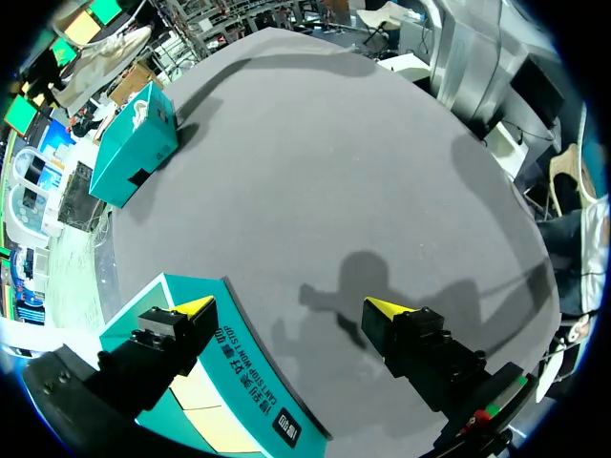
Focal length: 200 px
whats closer to the camera the spot at pixel (415, 246) or the spot at pixel (200, 203) the spot at pixel (415, 246)
Distance from camera: which is greater, the spot at pixel (282, 63) or the spot at pixel (376, 139)? the spot at pixel (282, 63)
Depth reading at the spot at pixel (262, 390)? 20.5 cm
From the camera, how far is the spot at pixel (375, 288)? 27.6 cm
I want to know how far the spot at pixel (344, 94) is from the camera. 38.8 cm
What's the as-the-crow-flies distance from the spot at pixel (344, 94) to the spot at pixel (415, 246)? 36.5 cm
